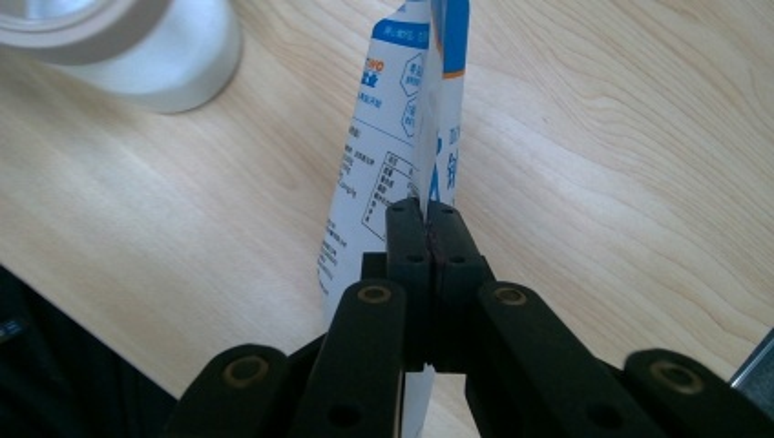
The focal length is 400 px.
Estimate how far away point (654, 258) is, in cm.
23.6
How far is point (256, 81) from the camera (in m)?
0.219
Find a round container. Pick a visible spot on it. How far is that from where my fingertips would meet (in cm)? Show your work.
Where the fingertips would meet: at (417, 242), depth ≈ 11.2 cm
Round container: at (154, 50), depth ≈ 15.3 cm
Ahead = object depth - fingertip depth = 15.3 - 11.2 = 4.1 cm
Right of the fingertips ≈ -9.9 cm
Down from the fingertips ≈ -7.2 cm
Total distance = √(ahead² + right² + down²) = √(4.1² + (-9.9)² + (-7.2)²) = 12.9 cm
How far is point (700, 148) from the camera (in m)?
0.235
